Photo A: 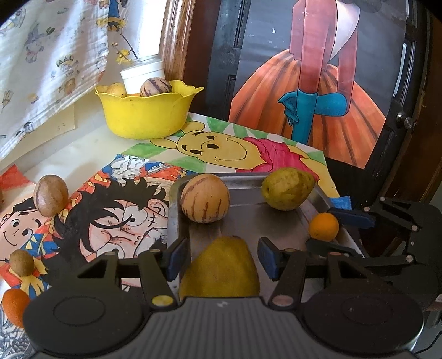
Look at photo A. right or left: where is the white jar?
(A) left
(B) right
A
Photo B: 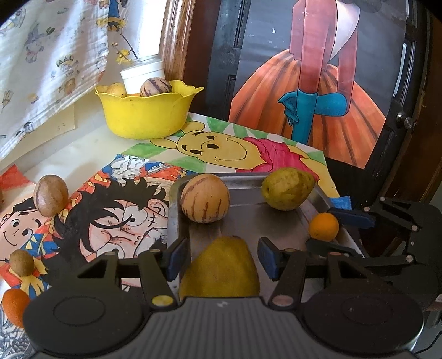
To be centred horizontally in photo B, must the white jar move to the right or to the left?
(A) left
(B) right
B
